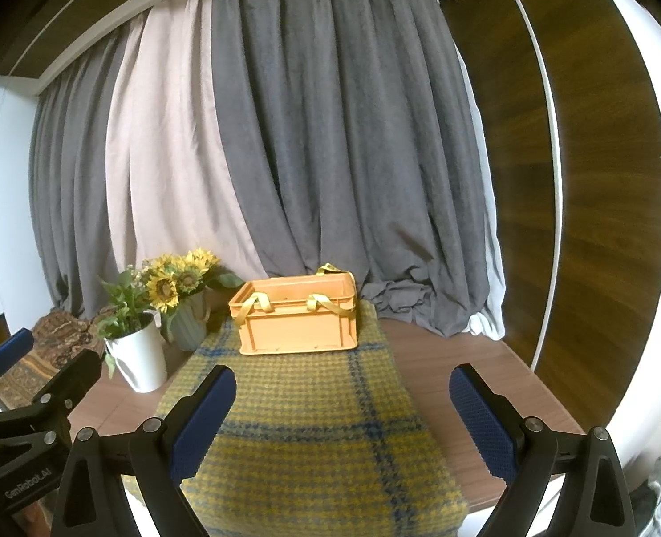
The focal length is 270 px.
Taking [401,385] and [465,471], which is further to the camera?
[401,385]

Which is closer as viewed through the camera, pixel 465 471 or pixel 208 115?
pixel 465 471

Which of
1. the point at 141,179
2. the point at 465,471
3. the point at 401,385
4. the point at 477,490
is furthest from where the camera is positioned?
the point at 141,179

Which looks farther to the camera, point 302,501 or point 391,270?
point 391,270

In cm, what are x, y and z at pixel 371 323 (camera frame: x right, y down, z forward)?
(11.3, 15.3, 75.1)

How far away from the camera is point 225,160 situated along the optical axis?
0.749 m

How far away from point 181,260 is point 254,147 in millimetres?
348

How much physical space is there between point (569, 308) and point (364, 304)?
564 millimetres

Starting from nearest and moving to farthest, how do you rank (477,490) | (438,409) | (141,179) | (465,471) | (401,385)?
(477,490) → (465,471) → (438,409) → (401,385) → (141,179)

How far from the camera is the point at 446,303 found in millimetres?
667

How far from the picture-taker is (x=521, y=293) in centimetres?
51.3

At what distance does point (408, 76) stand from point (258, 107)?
39.9cm

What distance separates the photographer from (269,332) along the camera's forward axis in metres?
0.626

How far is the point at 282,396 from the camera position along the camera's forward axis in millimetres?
485

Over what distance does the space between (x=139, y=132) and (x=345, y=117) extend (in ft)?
2.092

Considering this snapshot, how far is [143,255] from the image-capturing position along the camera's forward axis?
0.731m

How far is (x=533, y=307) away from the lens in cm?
46.5

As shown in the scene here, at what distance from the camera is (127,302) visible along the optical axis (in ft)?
1.488

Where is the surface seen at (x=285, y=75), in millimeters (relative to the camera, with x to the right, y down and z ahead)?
(-127, -527, 606)

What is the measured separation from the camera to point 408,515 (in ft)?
0.735

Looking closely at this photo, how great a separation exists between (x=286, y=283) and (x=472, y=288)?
1.623 ft

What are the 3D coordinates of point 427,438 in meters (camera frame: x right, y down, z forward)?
(0.150, 0.262, 0.348)

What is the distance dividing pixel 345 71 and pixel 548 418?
92.2 cm
